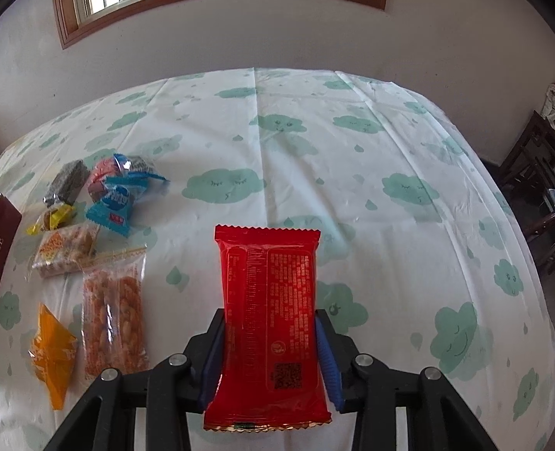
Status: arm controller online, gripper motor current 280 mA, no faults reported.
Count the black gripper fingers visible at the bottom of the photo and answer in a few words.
Two gripper fingers.
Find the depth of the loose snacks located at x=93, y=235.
157 millimetres
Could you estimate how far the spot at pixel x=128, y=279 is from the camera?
131 millimetres
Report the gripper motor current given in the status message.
280 mA
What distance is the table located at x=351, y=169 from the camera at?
226 millimetres
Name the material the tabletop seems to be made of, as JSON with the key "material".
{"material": "marble or marble-look stone"}
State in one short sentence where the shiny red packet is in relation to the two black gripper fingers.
The shiny red packet is between the two black gripper fingers.
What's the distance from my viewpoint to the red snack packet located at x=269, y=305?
111 millimetres
